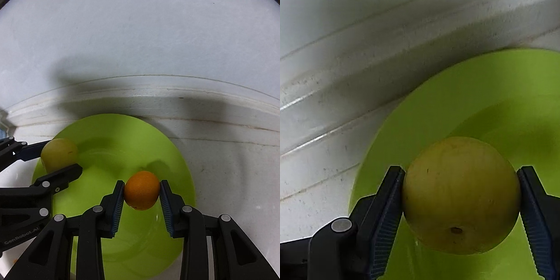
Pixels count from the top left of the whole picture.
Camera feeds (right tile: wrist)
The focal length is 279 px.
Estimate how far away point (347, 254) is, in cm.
6.8
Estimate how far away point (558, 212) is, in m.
0.085
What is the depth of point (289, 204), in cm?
14.6
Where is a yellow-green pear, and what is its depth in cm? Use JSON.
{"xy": [461, 194], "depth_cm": 9.2}
